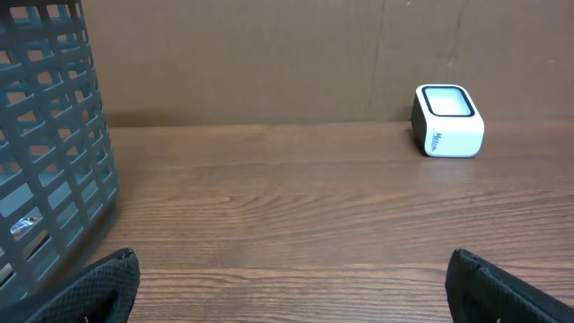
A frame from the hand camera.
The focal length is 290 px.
Prompt: If the gripper were to line up with the grey plastic basket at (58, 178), would it shift left or right?
Response: Left, I think.

Prompt: Depth reading at the grey plastic basket? Round it.
Response: Estimated at 27 centimetres.

